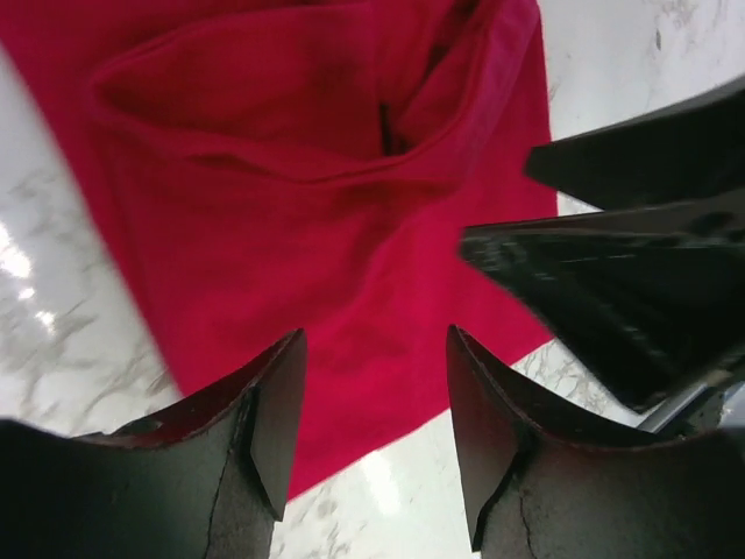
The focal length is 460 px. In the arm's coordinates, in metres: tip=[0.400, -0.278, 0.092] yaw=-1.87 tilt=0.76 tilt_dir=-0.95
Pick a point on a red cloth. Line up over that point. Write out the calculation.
Red cloth: at (224, 127)
Going straight down, the gripper lands at: (297, 282)
Gap right in the picture: about -0.027 m
Gap up in the picture: about 0.067 m
Picture right, in the arm's axes = (cos(yaw), sin(yaw)) = (cos(-1.87), sin(-1.87)) = (-0.295, -0.956)
Picture up, in the arm's axes = (-sin(yaw), cos(yaw)) = (0.956, -0.295)
Move = gap right * picture right + gap up * picture up = -0.027 * (-0.295, -0.956) + 0.067 * (0.956, -0.295) = (0.072, 0.006) m
Goal = tip + move = (0.400, -0.278) + (0.072, 0.006) = (0.472, -0.272) m
Distance to move = sqrt(0.072^2 + 0.006^2) = 0.072 m
Lined up before the move (within 0.02 m)? 0.072 >= 0.02, so no
